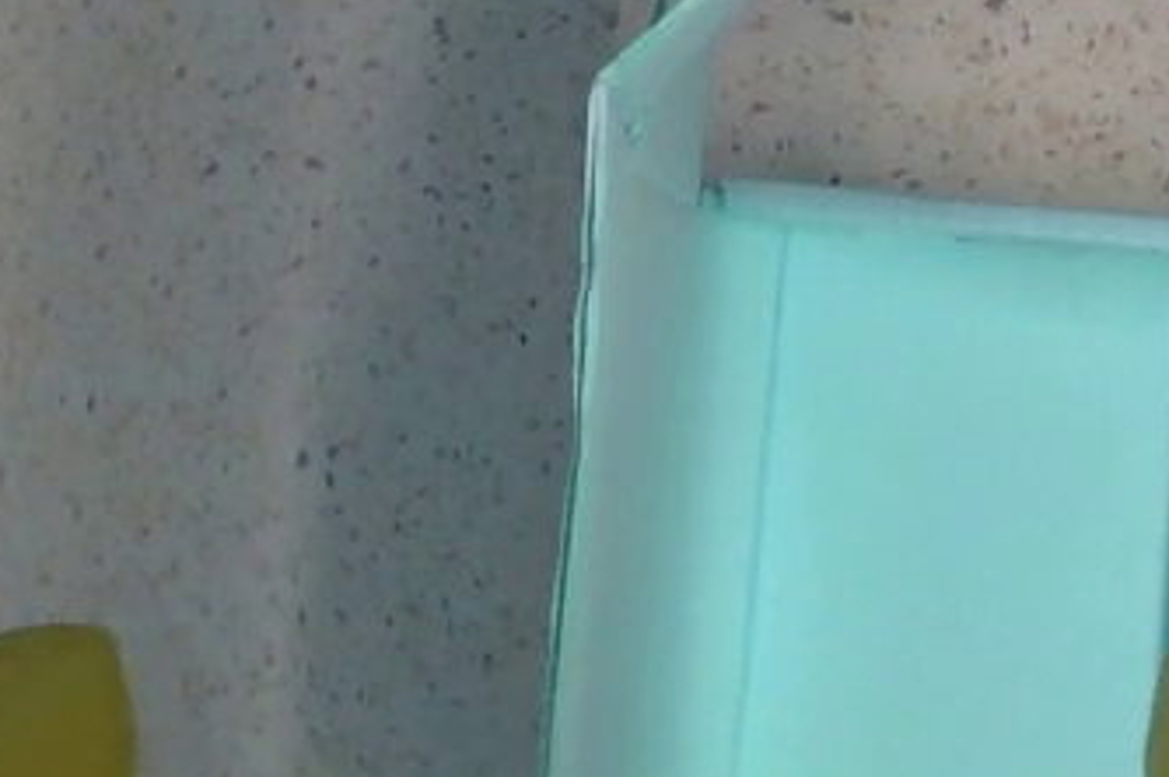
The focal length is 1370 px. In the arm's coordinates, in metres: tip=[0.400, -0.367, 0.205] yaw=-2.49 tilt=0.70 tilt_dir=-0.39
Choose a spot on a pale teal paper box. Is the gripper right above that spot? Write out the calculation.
Pale teal paper box: at (925, 467)
Going straight down, the gripper lands at: (1027, 488)
Error right in the image ≈ -0.020 m
Error up in the image ≈ 0.004 m
Image right, in the arm's axes = (cos(yaw), sin(yaw)) = (cos(-2.49), sin(-2.49)) = (-0.795, -0.606)
Image up, in the arm's axes = (-sin(yaw), cos(yaw)) = (0.606, -0.795)
Move = error right × image right + error up × image up = -0.020 × (-0.795, -0.606) + 0.004 × (0.606, -0.795) = (0.018, 0.009) m
New position = tip + move = (0.400, -0.367) + (0.018, 0.009) = (0.418, -0.358) m
Distance to move = √(0.018² + 0.009²) = 0.02012 m
Lined up (within 0.02 m)? 0.02012 ≥ 0.02, so no
